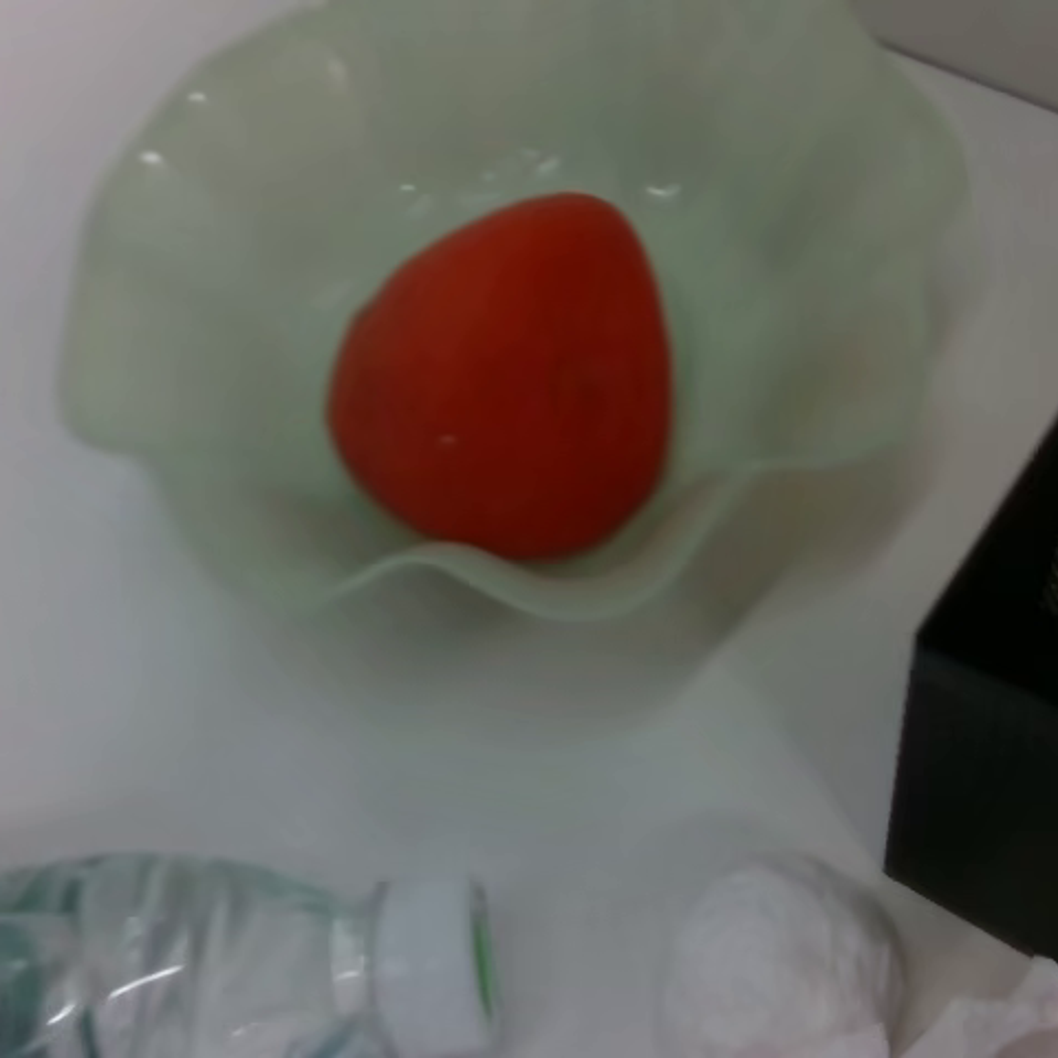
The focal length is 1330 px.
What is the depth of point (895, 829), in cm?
25.3
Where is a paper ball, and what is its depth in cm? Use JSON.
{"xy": [783, 962], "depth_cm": 27.3}
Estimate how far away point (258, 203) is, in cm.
37.7
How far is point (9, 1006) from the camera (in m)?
0.238
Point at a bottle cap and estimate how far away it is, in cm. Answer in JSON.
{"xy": [433, 962], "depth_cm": 24.9}
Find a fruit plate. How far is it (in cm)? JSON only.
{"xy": [168, 245], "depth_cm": 36.0}
